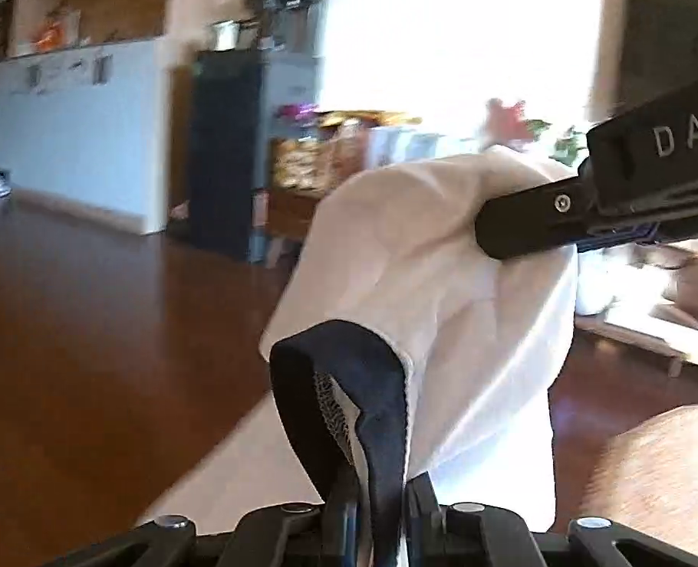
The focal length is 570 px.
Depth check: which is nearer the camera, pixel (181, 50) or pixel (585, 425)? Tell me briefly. Looks like pixel (585, 425).
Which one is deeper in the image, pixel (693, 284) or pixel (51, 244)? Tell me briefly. Pixel (51, 244), by depth.
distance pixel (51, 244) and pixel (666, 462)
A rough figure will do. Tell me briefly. 253 cm
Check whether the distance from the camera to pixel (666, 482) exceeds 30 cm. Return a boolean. True
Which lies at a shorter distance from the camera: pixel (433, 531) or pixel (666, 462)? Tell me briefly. Pixel (433, 531), it seems.
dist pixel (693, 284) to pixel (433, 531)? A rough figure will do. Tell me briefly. That's roughly 200 cm.
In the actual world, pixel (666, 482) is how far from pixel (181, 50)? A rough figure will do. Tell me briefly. About 260 cm, straight-line.
